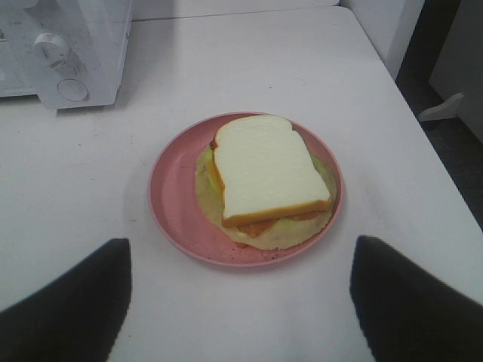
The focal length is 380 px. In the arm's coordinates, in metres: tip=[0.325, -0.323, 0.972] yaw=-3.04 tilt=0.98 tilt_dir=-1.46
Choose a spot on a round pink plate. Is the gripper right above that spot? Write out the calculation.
Round pink plate: at (175, 197)
Spot straight below the gripper: below the picture
Error right in the picture: about -0.072 m
Error up in the picture: about 0.174 m
Picture right, in the arm's axes = (cos(yaw), sin(yaw)) = (cos(-3.04), sin(-3.04)) = (-0.995, -0.101)
Picture up, in the arm's axes = (-sin(yaw), cos(yaw)) = (0.101, -0.995)
Move = error right * picture right + error up * picture up = -0.072 * (-0.995, -0.101) + 0.174 * (0.101, -0.995) = (0.089, -0.166) m
Target = tip + move = (0.325, -0.323) + (0.089, -0.166) = (0.414, -0.489) m
Distance to move = sqrt(0.089^2 + (-0.166)^2) = 0.188 m
Lined up (within 0.02 m)? 0.188 >= 0.02, so no
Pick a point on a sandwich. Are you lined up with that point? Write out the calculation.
Sandwich: at (264, 170)
Spot straight below the gripper: below the picture
Error right in the picture: about 0.027 m
Error up in the picture: about 0.178 m
Picture right, in the arm's axes = (cos(yaw), sin(yaw)) = (cos(-3.04), sin(-3.04)) = (-0.995, -0.101)
Picture up, in the arm's axes = (-sin(yaw), cos(yaw)) = (0.101, -0.995)
Move = error right * picture right + error up * picture up = 0.027 * (-0.995, -0.101) + 0.178 * (0.101, -0.995) = (-0.009, -0.180) m
Target = tip + move = (0.325, -0.323) + (-0.009, -0.180) = (0.316, -0.503) m
Distance to move = sqrt((-0.009)^2 + (-0.180)^2) = 0.180 m
Lined up (within 0.02 m)? 0.180 >= 0.02, so no
